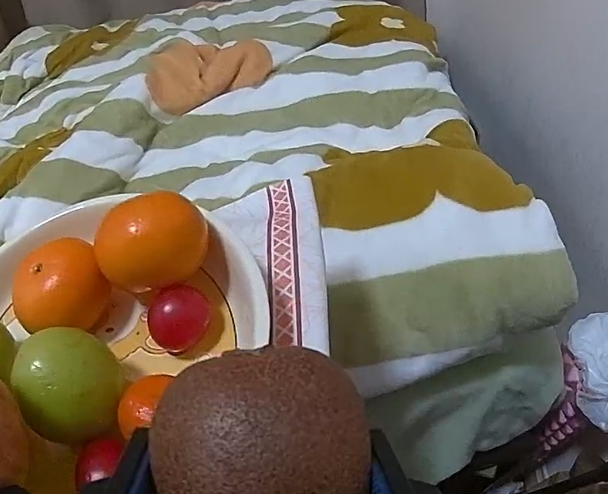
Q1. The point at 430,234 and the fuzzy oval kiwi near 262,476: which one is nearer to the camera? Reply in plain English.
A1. Of the point at 430,234 and the fuzzy oval kiwi near 262,476, the shallower in depth is the fuzzy oval kiwi near 262,476.

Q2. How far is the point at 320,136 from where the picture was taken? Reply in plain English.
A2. The point at 320,136 has a depth from the camera of 65.0 centimetres.

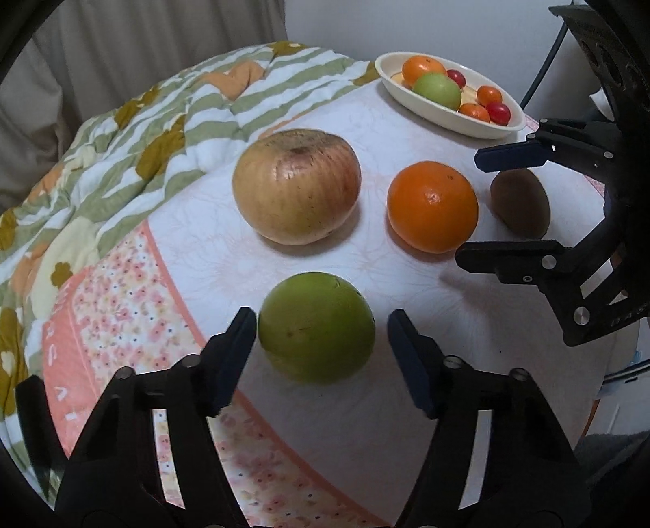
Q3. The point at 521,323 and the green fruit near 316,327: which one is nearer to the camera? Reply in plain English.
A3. Of the point at 521,323 and the green fruit near 316,327, the shallower in depth is the green fruit near 316,327.

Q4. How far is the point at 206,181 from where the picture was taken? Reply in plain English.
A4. The point at 206,181 has a depth from the camera of 19.0 centimetres.

